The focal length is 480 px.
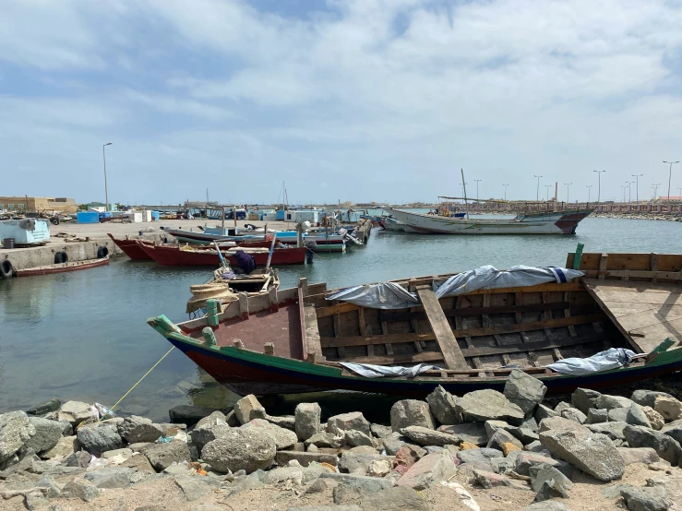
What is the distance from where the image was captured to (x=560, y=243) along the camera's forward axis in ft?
158

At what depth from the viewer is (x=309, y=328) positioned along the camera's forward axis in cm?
909

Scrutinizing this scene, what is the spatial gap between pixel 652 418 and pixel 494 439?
8.03 feet

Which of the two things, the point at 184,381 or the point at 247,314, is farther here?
the point at 184,381

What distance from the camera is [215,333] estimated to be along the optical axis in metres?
8.92

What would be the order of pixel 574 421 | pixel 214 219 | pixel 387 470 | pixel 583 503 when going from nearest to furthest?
pixel 583 503
pixel 387 470
pixel 574 421
pixel 214 219

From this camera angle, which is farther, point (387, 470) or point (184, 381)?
point (184, 381)

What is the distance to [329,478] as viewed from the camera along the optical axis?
481 cm

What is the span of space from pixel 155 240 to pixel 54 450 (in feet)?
114

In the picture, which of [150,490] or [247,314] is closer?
[150,490]

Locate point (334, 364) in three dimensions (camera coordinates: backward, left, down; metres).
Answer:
(-8.05, 0.11, 1.84)

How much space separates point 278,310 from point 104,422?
3597 millimetres

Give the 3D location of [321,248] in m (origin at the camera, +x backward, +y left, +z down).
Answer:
(-38.47, 1.56, -0.56)

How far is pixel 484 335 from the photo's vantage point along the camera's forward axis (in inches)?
406

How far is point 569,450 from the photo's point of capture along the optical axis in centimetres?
476

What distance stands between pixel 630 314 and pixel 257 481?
817cm

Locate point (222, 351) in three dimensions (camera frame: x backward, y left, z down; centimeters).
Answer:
(-793, 196, 160)

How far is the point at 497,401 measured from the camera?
279 inches

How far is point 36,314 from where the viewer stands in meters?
18.9

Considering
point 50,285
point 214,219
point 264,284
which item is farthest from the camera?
point 214,219

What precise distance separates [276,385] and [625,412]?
544cm

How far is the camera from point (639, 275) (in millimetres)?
10484

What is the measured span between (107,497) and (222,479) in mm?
1156
